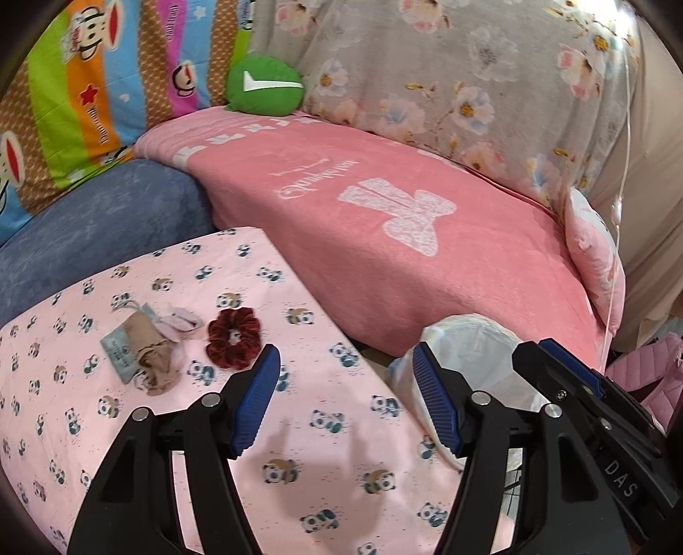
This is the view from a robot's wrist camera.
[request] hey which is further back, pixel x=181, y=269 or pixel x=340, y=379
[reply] pixel x=181, y=269
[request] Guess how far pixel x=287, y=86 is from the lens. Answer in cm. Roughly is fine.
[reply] 88
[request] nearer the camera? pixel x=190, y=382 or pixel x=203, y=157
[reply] pixel x=190, y=382
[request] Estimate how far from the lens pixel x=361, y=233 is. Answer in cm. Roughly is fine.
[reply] 43
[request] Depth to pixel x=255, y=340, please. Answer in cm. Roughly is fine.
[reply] 28
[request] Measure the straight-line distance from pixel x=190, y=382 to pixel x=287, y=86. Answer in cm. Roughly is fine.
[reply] 114
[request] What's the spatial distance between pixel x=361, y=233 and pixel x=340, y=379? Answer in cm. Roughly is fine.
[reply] 24
